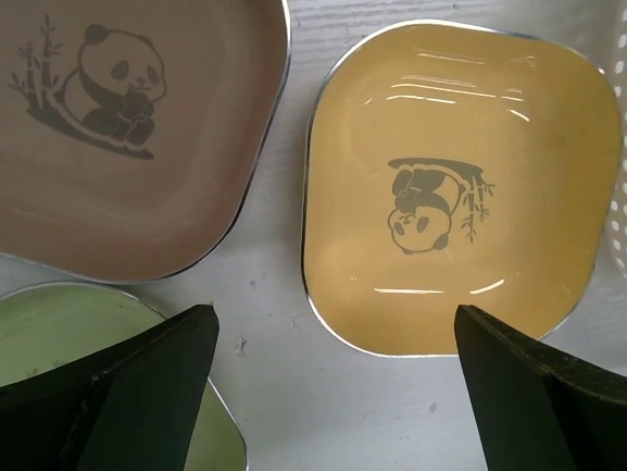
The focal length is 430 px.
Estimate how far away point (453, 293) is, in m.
0.233
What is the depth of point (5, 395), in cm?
7.3
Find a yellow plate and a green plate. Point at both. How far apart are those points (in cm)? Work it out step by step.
Yellow plate: pixel (462, 160), depth ≈ 21.3 cm
Green plate: pixel (57, 323), depth ≈ 20.1 cm
Offset across the image ≈ 21.2 cm
Depth offset = 21.3 − 20.1 = 1.2 cm
Distance = √(offset across the image² + depth offset²) = √(21.2² + 1.2²) = 21.2 cm
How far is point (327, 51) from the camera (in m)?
0.187
